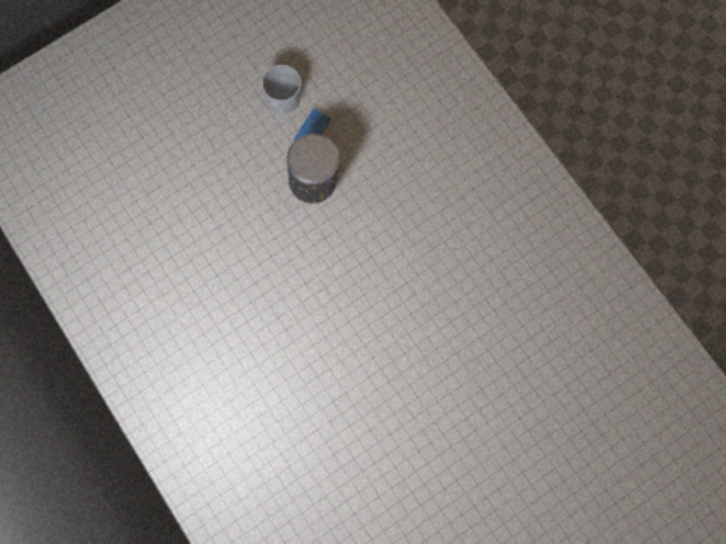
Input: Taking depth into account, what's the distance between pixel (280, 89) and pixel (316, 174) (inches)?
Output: 8.4
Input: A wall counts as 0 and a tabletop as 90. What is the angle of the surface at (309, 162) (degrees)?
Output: 90
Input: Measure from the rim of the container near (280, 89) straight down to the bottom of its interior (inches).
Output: 2.0
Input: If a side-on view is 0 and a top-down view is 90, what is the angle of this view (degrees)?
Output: 79
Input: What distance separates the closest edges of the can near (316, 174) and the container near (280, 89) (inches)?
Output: 3.2
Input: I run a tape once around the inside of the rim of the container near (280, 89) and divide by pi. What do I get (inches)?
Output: 2.2
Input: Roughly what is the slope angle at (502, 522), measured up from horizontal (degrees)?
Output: 0
